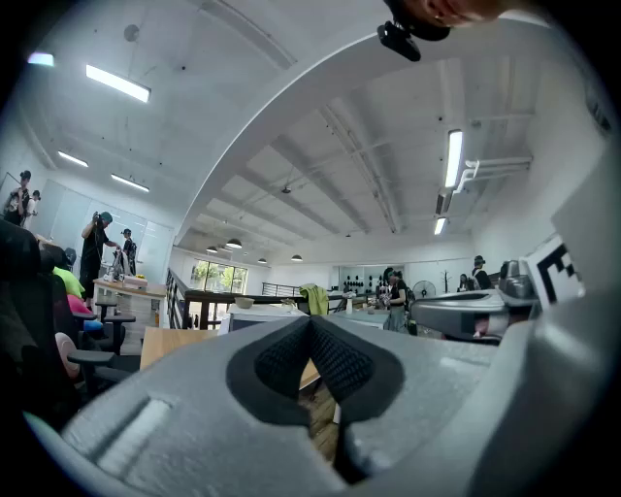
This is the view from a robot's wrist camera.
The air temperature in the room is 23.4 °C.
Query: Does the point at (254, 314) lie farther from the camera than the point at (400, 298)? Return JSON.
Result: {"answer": false}
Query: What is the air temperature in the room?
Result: The air temperature in the room is 23.4 °C.
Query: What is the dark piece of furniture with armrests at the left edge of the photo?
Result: An office chair
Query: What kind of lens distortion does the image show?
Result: Strong fisheye distortion with dark corners
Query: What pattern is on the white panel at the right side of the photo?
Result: It has a blocky black-and-white pattern, like a square printed marker.
